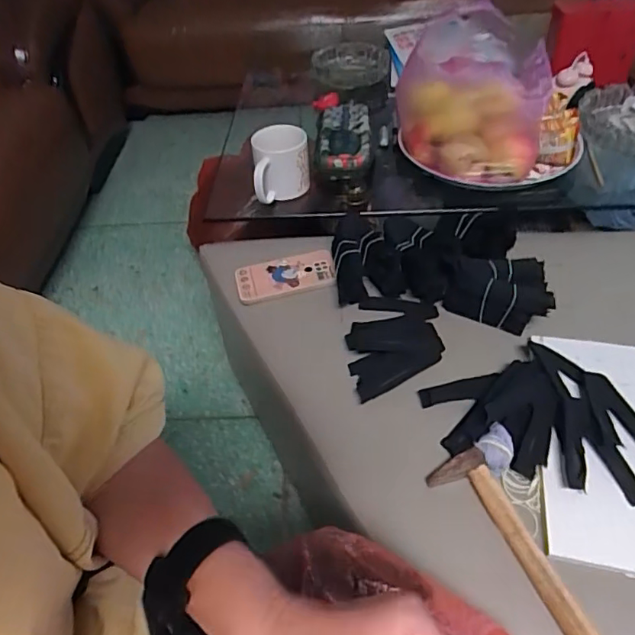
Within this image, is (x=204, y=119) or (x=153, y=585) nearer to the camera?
(x=153, y=585)

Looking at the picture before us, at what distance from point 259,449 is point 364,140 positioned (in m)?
0.607

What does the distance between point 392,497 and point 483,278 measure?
0.307 meters

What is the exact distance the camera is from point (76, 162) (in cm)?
144.6

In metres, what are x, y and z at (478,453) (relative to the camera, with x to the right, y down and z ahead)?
(0.177, 0.150, 0.581)

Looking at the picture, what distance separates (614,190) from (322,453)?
2.467ft

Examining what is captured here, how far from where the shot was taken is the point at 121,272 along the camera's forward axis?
1443 millimetres

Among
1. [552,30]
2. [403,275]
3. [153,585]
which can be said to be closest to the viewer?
[153,585]

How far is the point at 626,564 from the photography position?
0.511m

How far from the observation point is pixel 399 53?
1.263 metres

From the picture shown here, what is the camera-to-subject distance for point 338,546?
0.443 m

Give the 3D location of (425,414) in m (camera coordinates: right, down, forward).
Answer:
(0.133, 0.120, 0.650)

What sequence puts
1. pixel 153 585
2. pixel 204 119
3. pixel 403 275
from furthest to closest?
pixel 204 119 → pixel 403 275 → pixel 153 585

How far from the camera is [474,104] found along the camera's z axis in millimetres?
903

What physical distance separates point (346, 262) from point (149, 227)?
0.966 m

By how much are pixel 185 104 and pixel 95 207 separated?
54.9 centimetres

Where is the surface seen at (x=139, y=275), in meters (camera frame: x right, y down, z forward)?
(-0.483, -0.115, 1.427)

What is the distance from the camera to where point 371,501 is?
65.2 centimetres

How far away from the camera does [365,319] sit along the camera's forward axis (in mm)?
756

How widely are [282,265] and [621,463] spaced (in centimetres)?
52.6

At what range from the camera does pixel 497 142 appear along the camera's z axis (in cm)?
86.6

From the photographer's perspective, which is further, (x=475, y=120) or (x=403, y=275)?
(x=475, y=120)

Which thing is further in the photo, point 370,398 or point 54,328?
point 370,398
